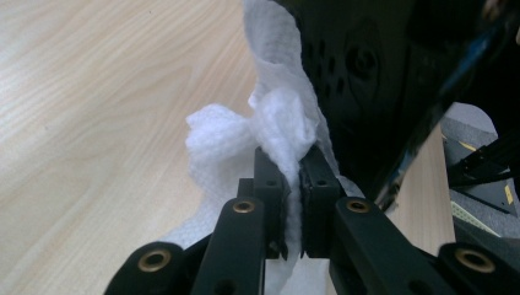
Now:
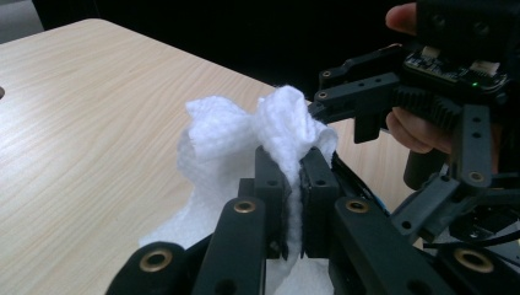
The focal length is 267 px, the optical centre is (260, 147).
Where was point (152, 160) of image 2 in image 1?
[102, 62]
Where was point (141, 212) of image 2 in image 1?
[83, 121]
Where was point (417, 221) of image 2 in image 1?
on the gripper
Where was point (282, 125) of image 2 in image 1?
moved
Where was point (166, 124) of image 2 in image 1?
[122, 23]
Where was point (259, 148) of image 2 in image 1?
moved
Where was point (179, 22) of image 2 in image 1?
out of view
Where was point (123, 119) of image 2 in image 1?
[62, 13]
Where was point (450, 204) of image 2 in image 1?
on the gripper
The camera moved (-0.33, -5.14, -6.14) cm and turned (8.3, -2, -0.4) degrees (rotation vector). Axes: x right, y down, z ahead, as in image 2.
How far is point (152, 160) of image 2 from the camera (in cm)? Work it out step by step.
In image 1: (102, 62)
Lens distortion: small
Corrected for the turn = (102, 62) rotated by (-8.3, 2, 0.4) degrees = (120, 103)
Disparity in y = 103 − 160 = -57 px
Pixels from centre = 103 − 147 = -44 px
Depth = (focal length × move down − pixels from centre × move ahead) ÷ disparity = (267 × (-5.14) − (-44) × (-6.14)) ÷ (-57) = (-1372.38 − 270.16) ÷ (-57) = -1642.54 ÷ (-57) = 28.8 cm
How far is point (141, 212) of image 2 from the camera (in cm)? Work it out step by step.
In image 1: (83, 121)
Lens distortion: small
Corrected for the turn = (83, 121) rotated by (-8.3, 2, 0.4) degrees = (97, 159)
Disparity in y = 159 − 212 = -53 px
Pixels from centre = 159 − 147 = 12 px
Depth = (focal length × move down − pixels from centre × move ahead) ÷ disparity = (267 × (-5.14) − 12 × (-6.14)) ÷ (-53) = (-1372.38 − (-73.68)) ÷ (-53) = -1298.7 ÷ (-53) = 24.5 cm
